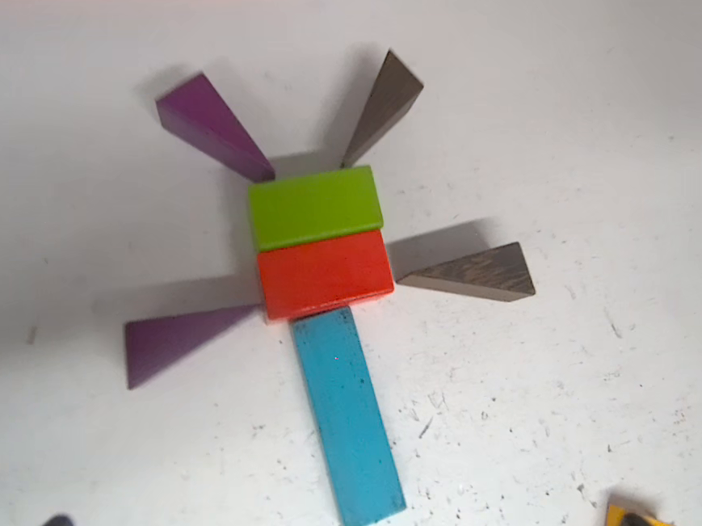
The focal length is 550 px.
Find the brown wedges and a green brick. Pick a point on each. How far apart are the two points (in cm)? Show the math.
Brown wedges: pixel (472, 272), depth: about 26.2 cm
Green brick: pixel (314, 205), depth: about 25.5 cm
Offset across the image: about 8.1 cm
Depth offset = 26.2 - 25.5 = 0.7 cm
Distance = sqrt(offset across the image^2 + depth offset^2) = sqrt(8.1^2 + 0.7^2) = 8.1 cm
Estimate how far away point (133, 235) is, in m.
0.265
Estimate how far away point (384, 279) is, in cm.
25.4
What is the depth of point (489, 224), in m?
0.302
